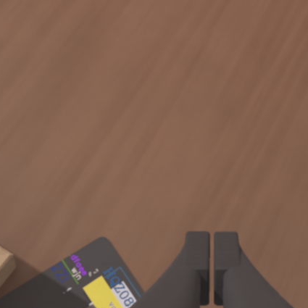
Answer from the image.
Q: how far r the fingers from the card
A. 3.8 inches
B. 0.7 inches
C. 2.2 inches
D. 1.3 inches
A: A. 3.8 inches
